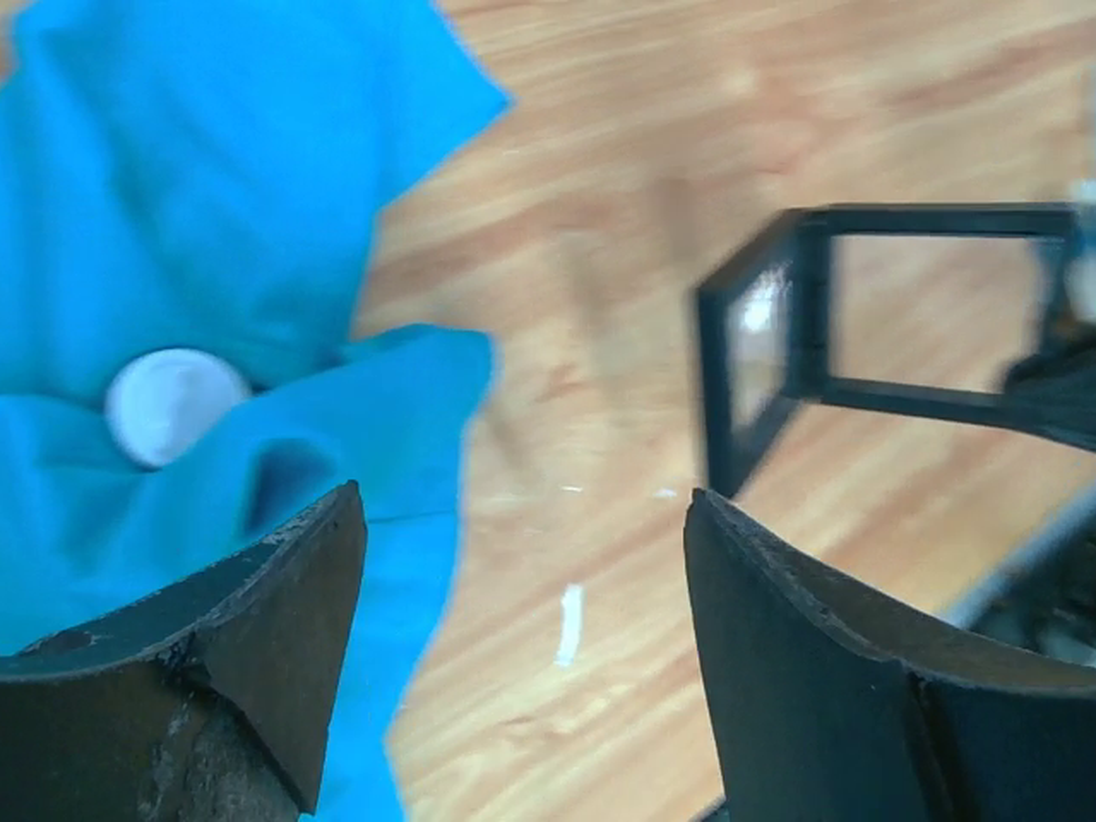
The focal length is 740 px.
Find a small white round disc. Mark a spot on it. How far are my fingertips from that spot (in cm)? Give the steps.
Where the fingertips would meet: at (525, 505), depth ~ 14.9 cm
Small white round disc: at (168, 401), depth ~ 22.9 cm
Ahead = object depth - fingertip depth = 22.9 - 14.9 = 8.0 cm
Right of the fingertips ~ -11.1 cm
Down from the fingertips ~ -2.3 cm
Straight-line distance = sqrt(ahead**2 + right**2 + down**2) = sqrt(8.0**2 + (-11.1)**2 + (-2.3)**2) = 13.9 cm
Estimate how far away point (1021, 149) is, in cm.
43.5
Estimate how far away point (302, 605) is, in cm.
10.5
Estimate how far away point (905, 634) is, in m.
0.081
